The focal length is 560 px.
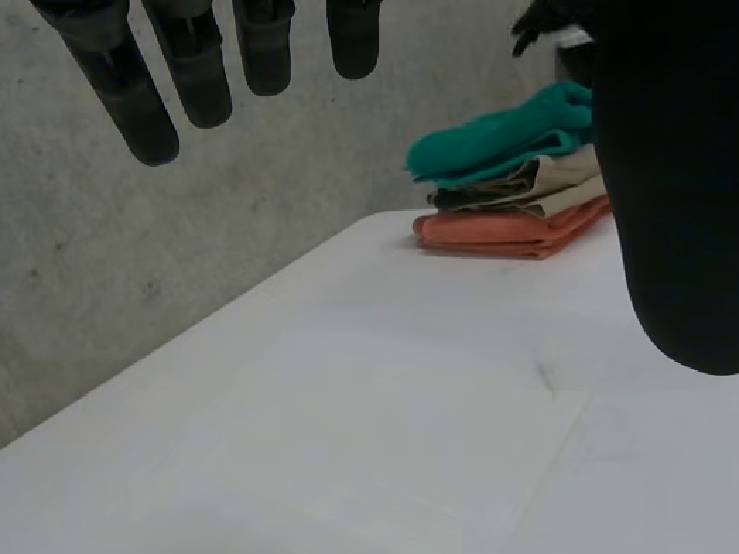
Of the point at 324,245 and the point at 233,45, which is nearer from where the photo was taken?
the point at 233,45

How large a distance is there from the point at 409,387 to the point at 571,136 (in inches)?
13.56

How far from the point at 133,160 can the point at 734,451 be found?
67.7cm

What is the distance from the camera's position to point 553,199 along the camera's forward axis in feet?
1.909

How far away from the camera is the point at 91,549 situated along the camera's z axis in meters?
0.387

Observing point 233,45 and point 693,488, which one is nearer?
point 693,488

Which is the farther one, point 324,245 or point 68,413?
point 324,245

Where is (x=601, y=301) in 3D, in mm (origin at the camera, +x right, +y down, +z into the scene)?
(208, 22, 494)

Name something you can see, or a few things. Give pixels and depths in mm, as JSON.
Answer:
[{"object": "teal cloth", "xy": [506, 144], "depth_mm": 634}]

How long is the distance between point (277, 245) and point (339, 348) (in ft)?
1.156

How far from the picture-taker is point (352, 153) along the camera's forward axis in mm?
989

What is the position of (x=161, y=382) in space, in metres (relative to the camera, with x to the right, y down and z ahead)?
(-0.231, 0.117, 0.615)

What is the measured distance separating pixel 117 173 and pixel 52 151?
7.5 centimetres

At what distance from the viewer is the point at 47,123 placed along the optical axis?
616mm

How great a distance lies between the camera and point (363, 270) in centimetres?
74.4

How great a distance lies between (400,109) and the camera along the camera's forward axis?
1.085 m

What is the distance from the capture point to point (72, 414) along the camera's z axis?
60.9cm

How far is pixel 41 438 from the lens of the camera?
57.7cm
